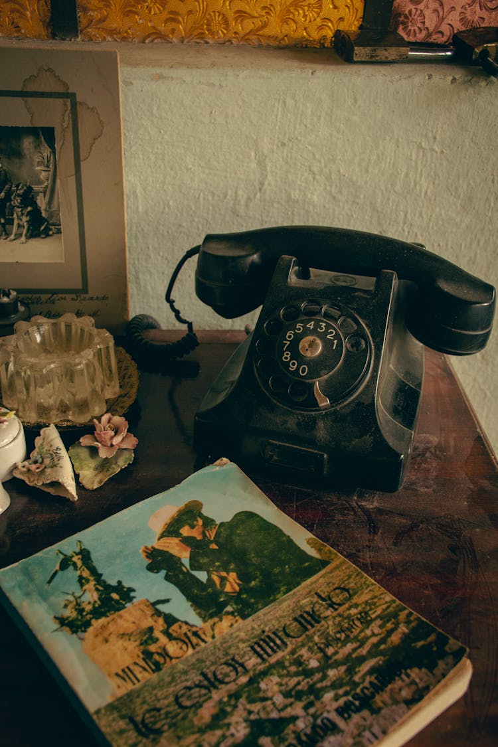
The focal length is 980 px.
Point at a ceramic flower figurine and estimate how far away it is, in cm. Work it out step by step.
Location: (105, 452)
Endpoints: (80, 482), (126, 419)
Size in the image = √((126 - 80)² + (482 - 419)²) = 78 px
True size ≈ 5.4 cm
Depth = focal length · true size / size in the image = 980 · 5.4 / 78 = 67.8 cm
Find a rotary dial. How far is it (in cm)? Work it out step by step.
Location: (311, 356)
Endpoints: (256, 374), (368, 336)
Size in the image = √((368 - 256)² + (374 - 336)²) = 118 px
True size ≈ 8.1 cm
Depth = focal length · true size / size in the image = 980 · 8.1 / 118 = 67.3 cm
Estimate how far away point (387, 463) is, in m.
0.642
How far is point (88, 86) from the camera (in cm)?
74.4
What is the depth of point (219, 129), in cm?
82.4
